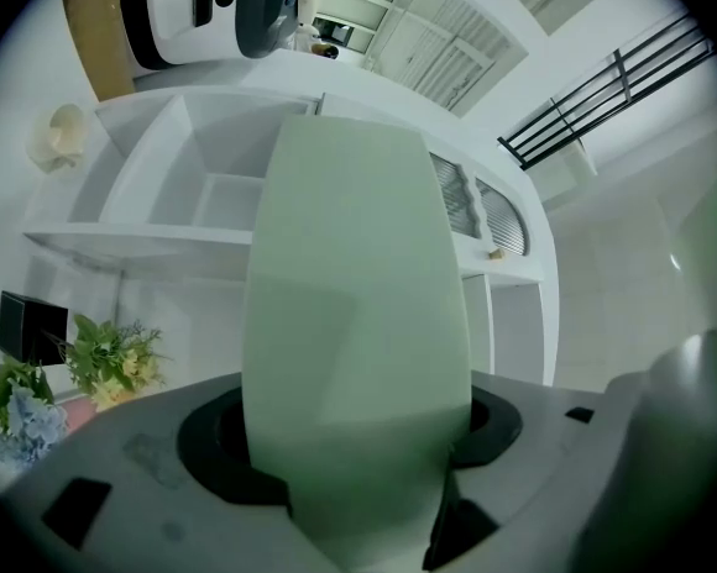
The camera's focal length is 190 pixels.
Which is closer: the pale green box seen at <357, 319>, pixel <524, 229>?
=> The pale green box seen at <357, 319>.
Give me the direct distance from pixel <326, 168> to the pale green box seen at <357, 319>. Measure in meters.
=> ~0.081 meters.
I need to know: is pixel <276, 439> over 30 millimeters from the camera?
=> Yes.
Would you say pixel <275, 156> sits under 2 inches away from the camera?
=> No.
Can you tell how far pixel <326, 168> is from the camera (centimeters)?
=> ~8.9 centimeters.
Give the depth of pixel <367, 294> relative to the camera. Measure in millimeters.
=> ~76 millimeters.
